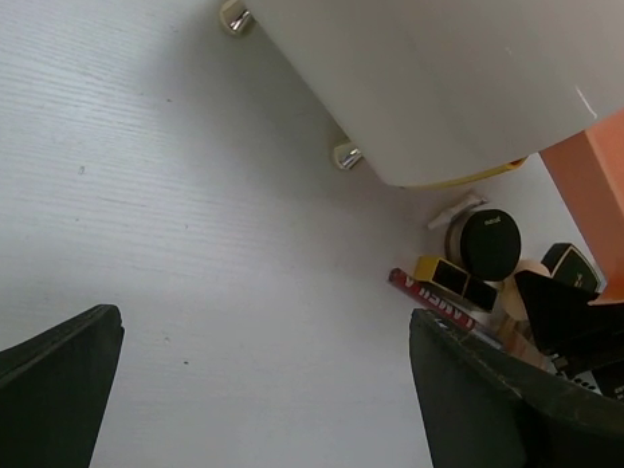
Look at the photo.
Query: Tell me if the black round compact is further right than the fingers.
[A] No
[B] Yes
Result: [B] Yes
Query: Along the line the hand is pointing, how far ahead of the fingertips does the black round compact lie?
[A] 8.4 inches
[B] 2.5 inches
[C] 4.6 inches
Result: [A] 8.4 inches
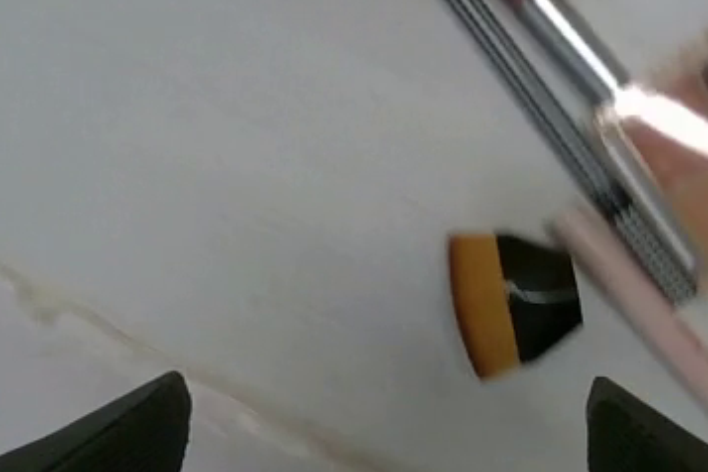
Query: Tell me if the brush @ [512, 286] is further right than the fingers.
[A] Yes
[B] No
Result: [A] Yes
Query: Along the line the hand is pointing, how far ahead of the fingertips does the makeup @ [580, 229] lie?
[A] 5.9 inches
[B] 3.8 inches
Result: [B] 3.8 inches
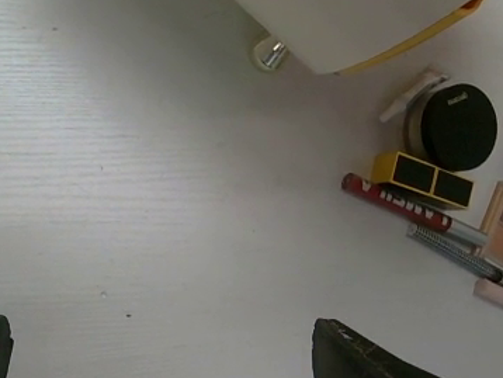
Query: Tell me if the black round compact is further right than the fingers.
[A] No
[B] Yes
Result: [B] Yes
Query: Along the line the hand is pointing, how far ahead of the fingertips does the black round compact lie?
[A] 16.3 inches
[B] 9.7 inches
Result: [B] 9.7 inches
